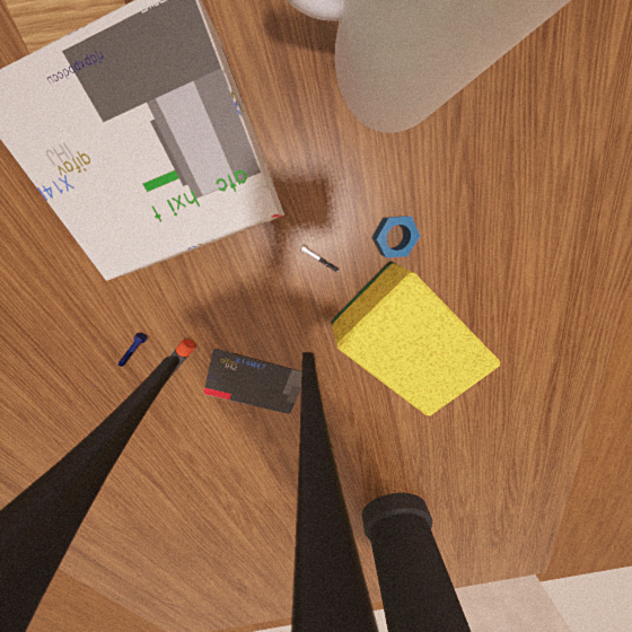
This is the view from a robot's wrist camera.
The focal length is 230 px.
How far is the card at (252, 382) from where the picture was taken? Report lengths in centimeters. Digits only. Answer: 21.2
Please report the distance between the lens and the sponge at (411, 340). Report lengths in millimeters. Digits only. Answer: 154
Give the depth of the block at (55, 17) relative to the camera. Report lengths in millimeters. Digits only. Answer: 108
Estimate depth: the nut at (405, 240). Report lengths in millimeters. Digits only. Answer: 160
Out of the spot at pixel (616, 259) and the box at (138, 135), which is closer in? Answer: box at (138, 135)
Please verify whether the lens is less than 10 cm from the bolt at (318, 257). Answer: Nope
